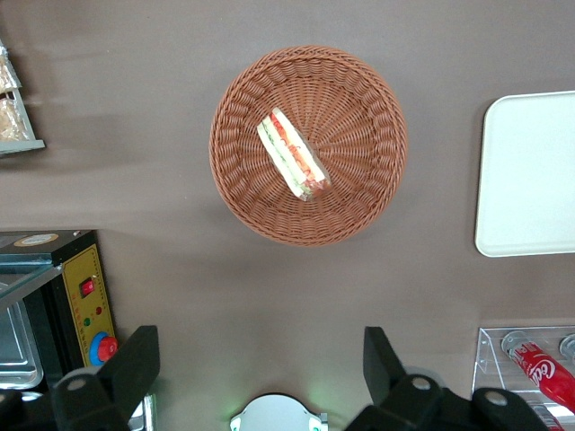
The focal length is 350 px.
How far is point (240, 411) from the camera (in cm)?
72.8
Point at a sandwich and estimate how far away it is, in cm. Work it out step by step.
Position in the image: (291, 154)
Opposite edges: (274, 164), (306, 144)
Size in pixels = √((306 − 274)² + (164 − 144)²) = 38 px
Real size ≈ 5.3 cm
Distance = focal length × real size ÷ size in pixels = 350 × 5.3 ÷ 38 = 48.8 cm
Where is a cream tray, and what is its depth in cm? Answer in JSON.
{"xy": [531, 171], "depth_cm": 56.5}
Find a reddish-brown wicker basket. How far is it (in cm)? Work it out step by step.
Position in the image: (359, 89)
Opposite edges: (308, 46), (308, 245)
Size in pixels = 245 − 46 = 199 px
Real size ≈ 29.0 cm
Distance = focal length × real size ÷ size in pixels = 350 × 29.0 ÷ 199 = 51.0 cm
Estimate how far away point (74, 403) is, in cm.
9.6
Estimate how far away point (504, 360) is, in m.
0.665
